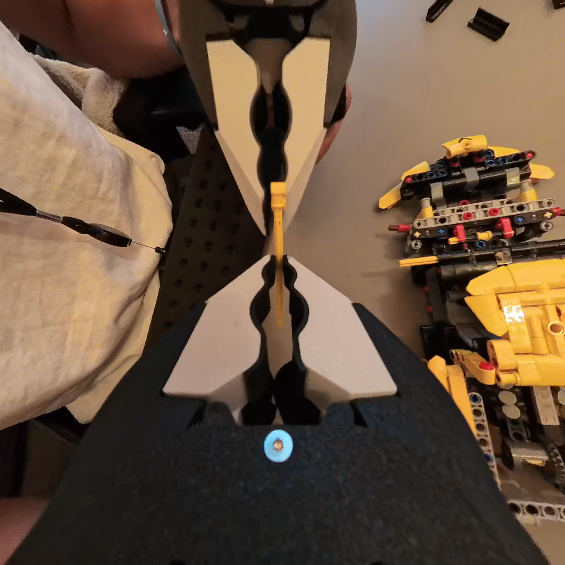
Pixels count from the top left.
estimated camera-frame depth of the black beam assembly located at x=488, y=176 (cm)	17
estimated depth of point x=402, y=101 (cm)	23
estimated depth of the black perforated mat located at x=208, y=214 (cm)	24
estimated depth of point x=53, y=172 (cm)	20
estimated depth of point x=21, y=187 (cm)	19
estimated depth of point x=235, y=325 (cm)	8
